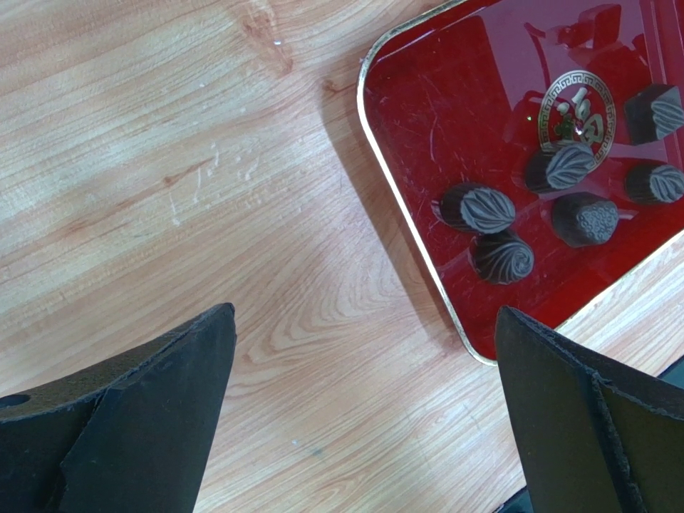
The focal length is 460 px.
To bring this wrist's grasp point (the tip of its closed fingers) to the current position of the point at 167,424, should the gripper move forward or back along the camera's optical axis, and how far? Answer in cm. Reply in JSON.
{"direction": "back", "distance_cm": 4.9}

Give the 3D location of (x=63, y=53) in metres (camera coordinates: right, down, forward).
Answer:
(-0.097, -0.071, 0.166)

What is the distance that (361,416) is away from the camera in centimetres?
23.0

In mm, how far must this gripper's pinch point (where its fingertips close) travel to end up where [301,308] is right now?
66

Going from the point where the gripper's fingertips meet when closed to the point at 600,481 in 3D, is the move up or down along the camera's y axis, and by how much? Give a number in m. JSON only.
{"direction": "down", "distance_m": 0.020}

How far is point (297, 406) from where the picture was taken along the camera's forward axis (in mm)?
218

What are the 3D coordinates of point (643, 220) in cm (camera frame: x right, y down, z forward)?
(18.0, -2.2, 26.5)

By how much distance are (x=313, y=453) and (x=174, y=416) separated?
13.8 centimetres

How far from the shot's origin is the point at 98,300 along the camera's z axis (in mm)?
182

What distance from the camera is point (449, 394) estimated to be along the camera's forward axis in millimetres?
246

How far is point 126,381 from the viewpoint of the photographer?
0.086m

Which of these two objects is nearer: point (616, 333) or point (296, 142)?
point (296, 142)

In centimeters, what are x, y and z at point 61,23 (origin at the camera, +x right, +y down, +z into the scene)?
(-9.6, -8.0, 16.4)

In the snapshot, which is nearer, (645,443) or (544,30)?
(645,443)

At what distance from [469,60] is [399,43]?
0.039m

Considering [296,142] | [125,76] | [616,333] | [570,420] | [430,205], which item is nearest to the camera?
[570,420]

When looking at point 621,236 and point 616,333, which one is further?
point 616,333

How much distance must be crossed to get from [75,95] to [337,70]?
100 millimetres

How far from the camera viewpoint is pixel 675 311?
0.978 feet

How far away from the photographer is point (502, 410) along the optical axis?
26.0 centimetres

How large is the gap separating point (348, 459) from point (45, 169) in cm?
18.3

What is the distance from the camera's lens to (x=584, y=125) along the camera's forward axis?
9.57 inches

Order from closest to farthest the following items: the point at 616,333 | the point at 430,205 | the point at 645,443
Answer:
the point at 645,443, the point at 430,205, the point at 616,333

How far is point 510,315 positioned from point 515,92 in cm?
14.2

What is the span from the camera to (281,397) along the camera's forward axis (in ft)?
0.702

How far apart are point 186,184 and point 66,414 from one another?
0.427 feet

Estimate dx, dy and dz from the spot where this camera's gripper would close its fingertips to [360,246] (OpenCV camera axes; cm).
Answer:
(0.1, -2.5, 6.6)
